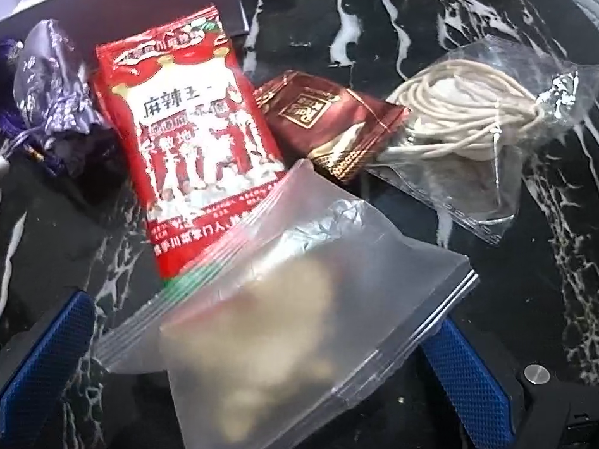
For my lab report, what is the width of the red packet at pixel x=172, y=86? -> 5.3cm
ok so the red packet at pixel x=172, y=86 and the frosted zip bag at pixel x=313, y=301, which one is further away from the camera in this shot -> The red packet
For this image, determine the depth of the small brown wrapper at pixel x=324, y=121. -> 14.7cm
